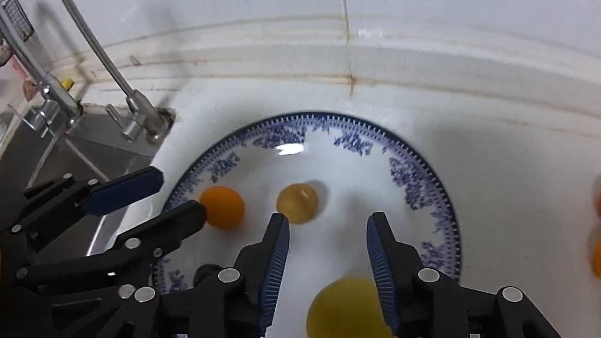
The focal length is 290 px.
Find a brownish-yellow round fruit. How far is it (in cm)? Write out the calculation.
Location: (296, 200)
Endpoints: (276, 203), (318, 203)
Apparent size = 318 - 276 = 42 px
True size ≈ 2.8 cm
Depth = focal length × true size / apparent size = 290 × 2.8 / 42 = 19.3 cm
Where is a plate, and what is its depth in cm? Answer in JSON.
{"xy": [361, 169], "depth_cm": 20.8}
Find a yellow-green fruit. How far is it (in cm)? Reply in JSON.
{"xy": [345, 325], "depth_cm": 11.6}
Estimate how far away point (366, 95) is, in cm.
26.3
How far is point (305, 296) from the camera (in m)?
0.162
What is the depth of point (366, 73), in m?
0.265
